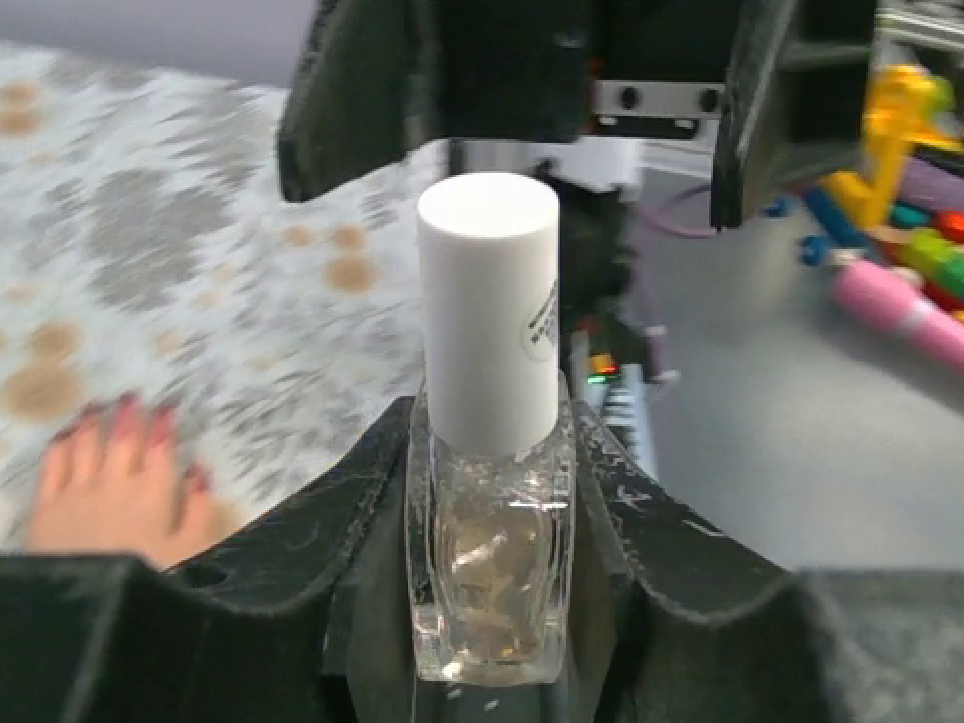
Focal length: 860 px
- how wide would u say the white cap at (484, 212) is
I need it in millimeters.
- 15 mm
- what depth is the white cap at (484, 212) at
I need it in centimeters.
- 9.2 cm
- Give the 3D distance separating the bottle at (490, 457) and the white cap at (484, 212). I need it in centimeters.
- 3.4 cm
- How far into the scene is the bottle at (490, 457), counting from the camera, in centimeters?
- 10.9 cm
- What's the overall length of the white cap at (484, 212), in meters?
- 0.034 m
